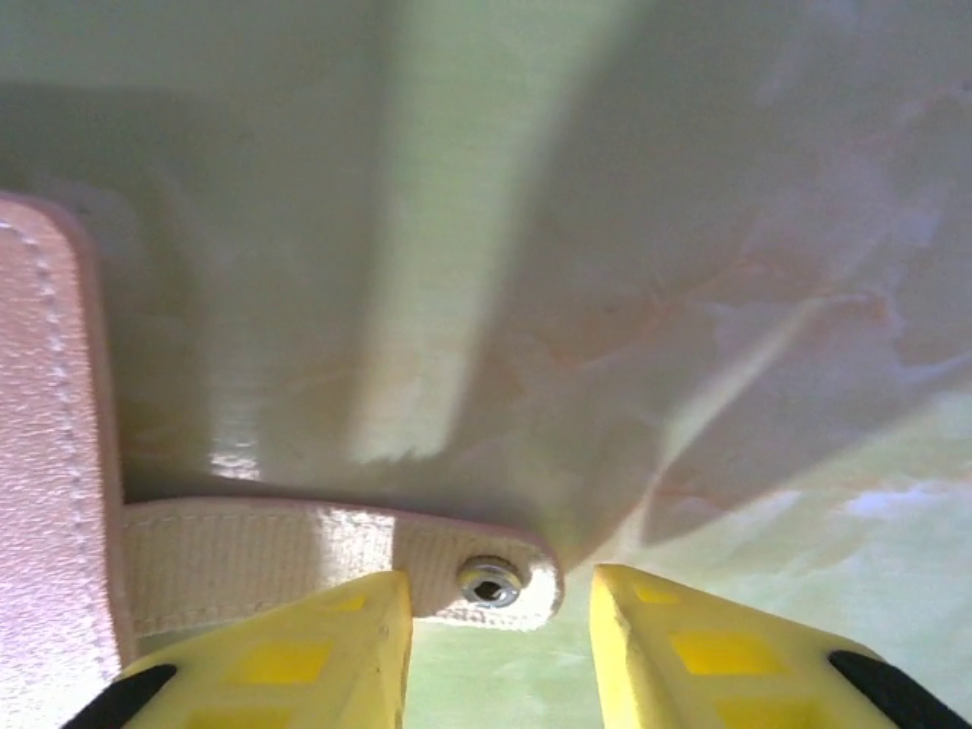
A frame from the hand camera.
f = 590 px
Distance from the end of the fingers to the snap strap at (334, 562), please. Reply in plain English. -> I'd put it at 2.7 cm.
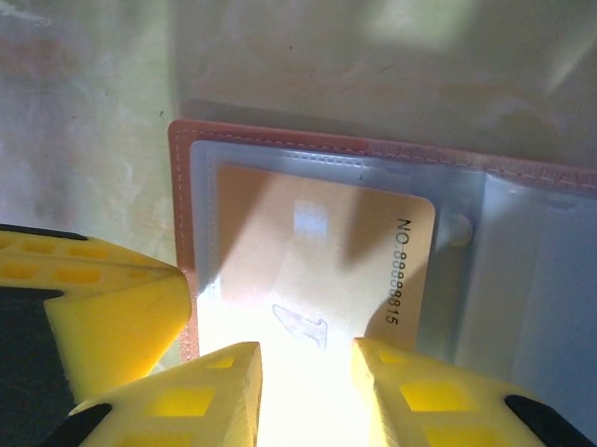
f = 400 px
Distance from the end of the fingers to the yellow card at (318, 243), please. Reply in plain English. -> I'd put it at 2.7 cm.
